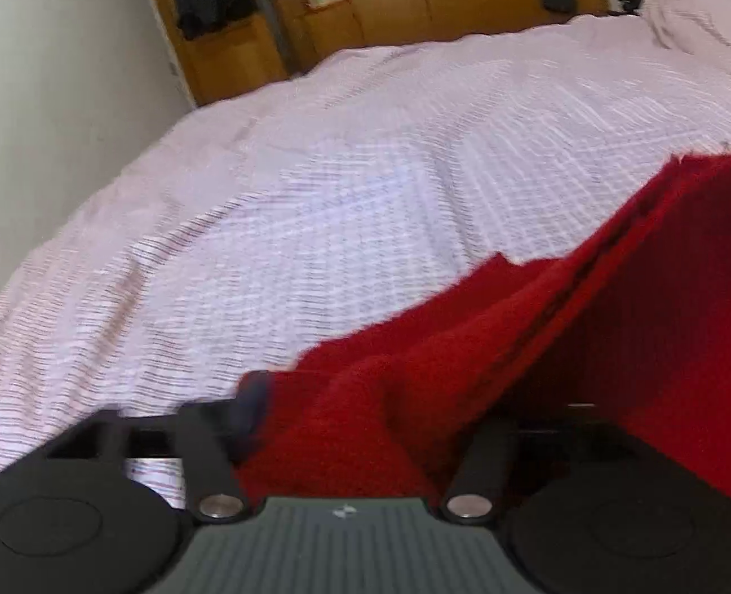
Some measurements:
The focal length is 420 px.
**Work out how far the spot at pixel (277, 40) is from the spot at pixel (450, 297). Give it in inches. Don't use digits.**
One hundred eight inches

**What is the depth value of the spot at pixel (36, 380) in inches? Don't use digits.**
Ten inches

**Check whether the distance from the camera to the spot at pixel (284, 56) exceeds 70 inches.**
Yes

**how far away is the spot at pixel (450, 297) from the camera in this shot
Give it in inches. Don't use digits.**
Eight inches

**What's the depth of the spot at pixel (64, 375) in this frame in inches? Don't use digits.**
Ten inches

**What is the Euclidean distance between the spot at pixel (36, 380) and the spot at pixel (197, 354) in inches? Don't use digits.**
Six inches

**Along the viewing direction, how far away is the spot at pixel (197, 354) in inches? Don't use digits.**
Ten inches

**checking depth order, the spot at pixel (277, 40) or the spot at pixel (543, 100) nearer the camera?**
The spot at pixel (543, 100)

